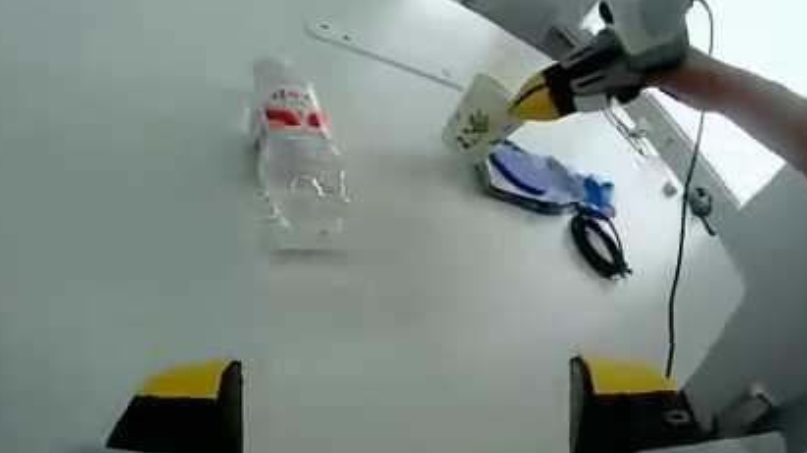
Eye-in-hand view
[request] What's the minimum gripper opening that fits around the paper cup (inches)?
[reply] 2.4 inches.
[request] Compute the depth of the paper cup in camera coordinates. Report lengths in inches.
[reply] 16.3 inches.
